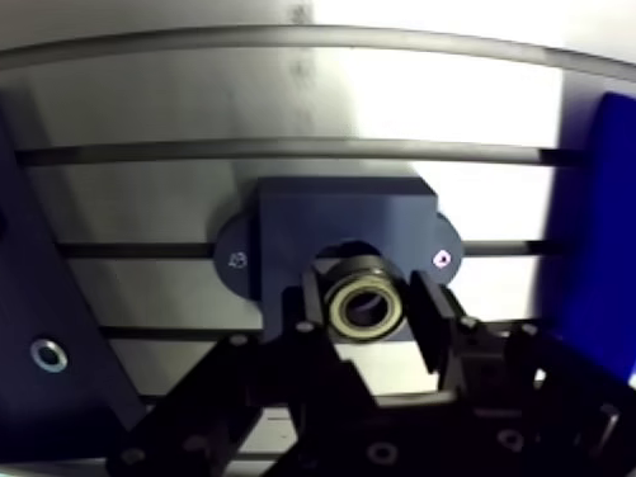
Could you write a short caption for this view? A robot gripper holds a bearing up to a dark block on a slotted metal surface.
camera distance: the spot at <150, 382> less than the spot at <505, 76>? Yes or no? No
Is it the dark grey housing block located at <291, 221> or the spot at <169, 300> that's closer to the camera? The dark grey housing block located at <291, 221>
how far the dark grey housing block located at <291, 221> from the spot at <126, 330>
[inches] 4.9 in
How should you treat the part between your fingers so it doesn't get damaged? Grip the bearing evenly by its outer ring and don't force it in at an angle.
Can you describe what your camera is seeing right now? A black gripper holds a ring-shaped metal bearing in front of a dark block with a round opening, which sits on a slotted silver surface with a dark part on the left and a bright blue one on the right.
